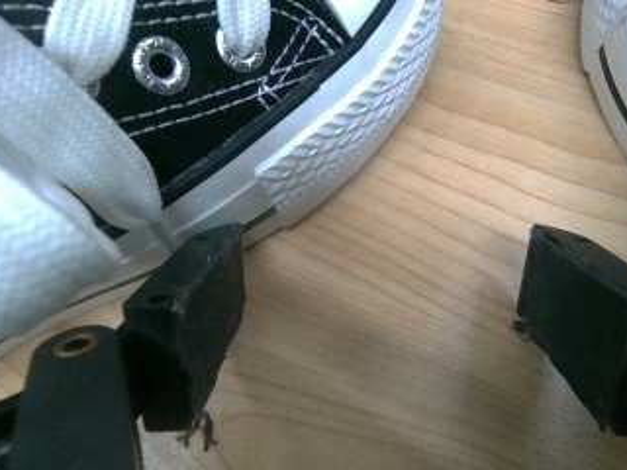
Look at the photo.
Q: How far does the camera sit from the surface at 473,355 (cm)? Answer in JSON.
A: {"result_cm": 9.9}
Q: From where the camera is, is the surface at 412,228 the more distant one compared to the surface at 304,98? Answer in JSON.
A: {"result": true}
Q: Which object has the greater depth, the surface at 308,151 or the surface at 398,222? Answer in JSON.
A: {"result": "surface at 398,222"}
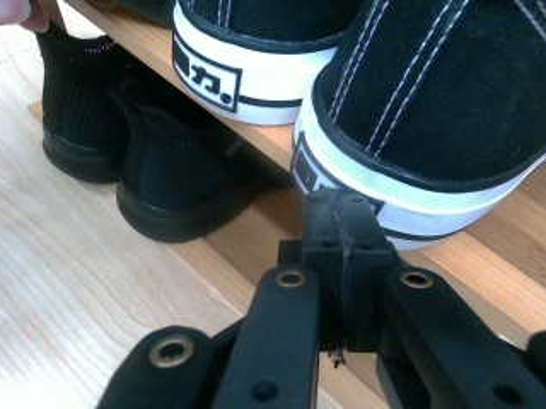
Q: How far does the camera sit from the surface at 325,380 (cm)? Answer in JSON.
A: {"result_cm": 26.6}
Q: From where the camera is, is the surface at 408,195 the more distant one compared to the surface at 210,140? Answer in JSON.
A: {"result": false}
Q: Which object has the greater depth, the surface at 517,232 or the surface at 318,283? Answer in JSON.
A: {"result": "surface at 517,232"}
